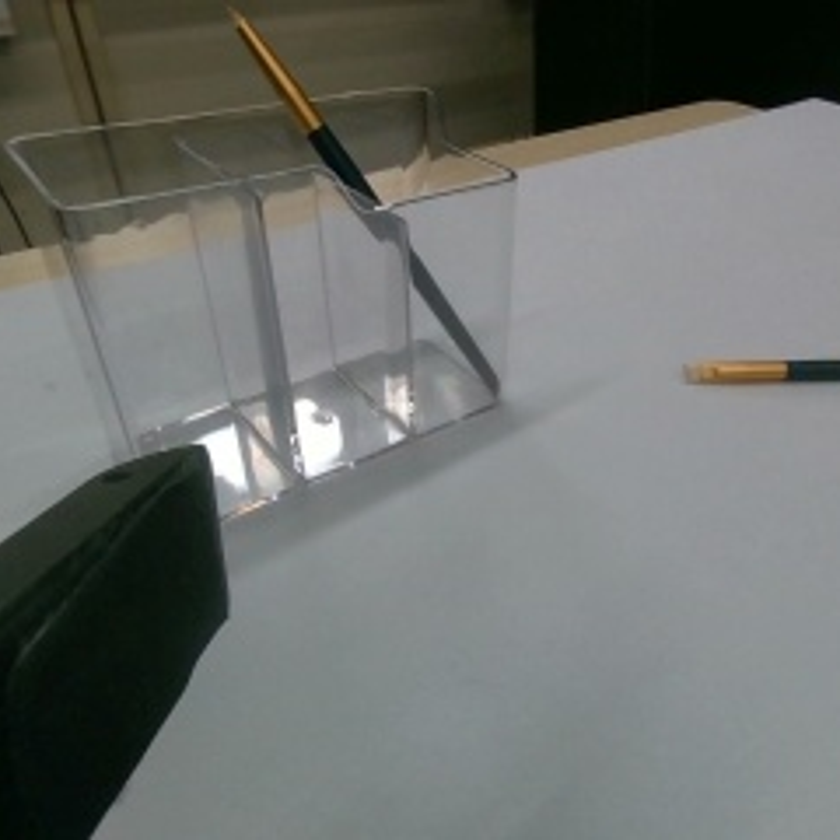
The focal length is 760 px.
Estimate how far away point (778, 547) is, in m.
0.23
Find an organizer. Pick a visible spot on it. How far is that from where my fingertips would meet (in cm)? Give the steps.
Where the fingertips would meet: pixel (580, 470), depth ≈ 11.4 cm
Organizer: pixel (281, 355), depth ≈ 21.1 cm
Ahead = object depth − fingertip depth = 21.1 − 11.4 = 9.7 cm
Right of the fingertips ≈ -7.5 cm
Down from the fingertips ≈ -2.6 cm
Straight-line distance = √(ahead² + right² + down²) = √(9.7² + (-7.5)² + (-2.6)²) = 12.5 cm
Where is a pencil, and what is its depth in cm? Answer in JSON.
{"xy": [740, 372], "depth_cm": 30.2}
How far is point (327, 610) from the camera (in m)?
0.20
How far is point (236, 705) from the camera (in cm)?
18.1
